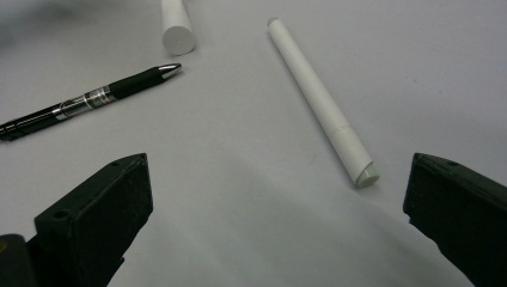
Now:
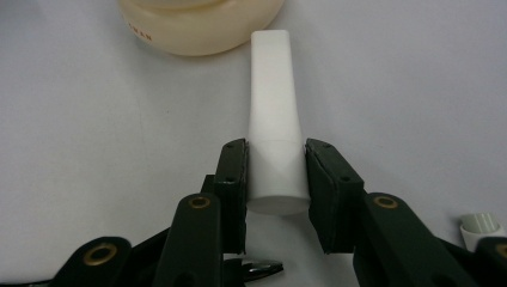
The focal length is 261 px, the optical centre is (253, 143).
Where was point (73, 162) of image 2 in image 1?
[65, 71]
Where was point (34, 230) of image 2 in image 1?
[43, 100]
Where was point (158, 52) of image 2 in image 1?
[113, 19]
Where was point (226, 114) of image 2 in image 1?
[153, 30]
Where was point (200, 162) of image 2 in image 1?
[139, 50]
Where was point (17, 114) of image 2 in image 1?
[27, 63]
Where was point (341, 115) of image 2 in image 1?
[214, 14]
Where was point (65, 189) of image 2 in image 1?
[60, 81]
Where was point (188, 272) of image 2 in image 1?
on the gripper
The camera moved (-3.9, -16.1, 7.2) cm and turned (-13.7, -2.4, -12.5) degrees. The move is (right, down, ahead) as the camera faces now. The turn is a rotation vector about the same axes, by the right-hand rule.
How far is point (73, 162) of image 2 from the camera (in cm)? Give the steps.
In image 1: (65, 71)
Lens distortion: small
With the camera's turn undone = (65, 71) rotated by (13.7, 2.4, 12.5) degrees = (88, -42)
Parallax in y = -42 − 162 = -204 px
Pixels from centre = -42 − 143 = -185 px
Depth = (focal length × move down − pixels from centre × move ahead) / parallax = (261 × (-16.1) − (-185) × 7.2) / (-204) = (-4202.1 − (-1332)) / (-204) = -2870.1 / (-204) = 14.1 cm
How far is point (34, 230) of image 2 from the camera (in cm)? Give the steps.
In image 1: (43, 100)
Lens distortion: small
With the camera's turn undone = (43, 100) rotated by (13.7, 2.4, 12.5) degrees = (64, -13)
Parallax in y = -13 − 230 = -243 px
Pixels from centre = -13 − 143 = -156 px
Depth = (focal length × move down − pixels from centre × move ahead) / parallax = (261 × (-16.1) − (-156) × 7.2) / (-243) = (-4202.1 − (-1123.2)) / (-243) = -3078.9 / (-243) = 12.7 cm
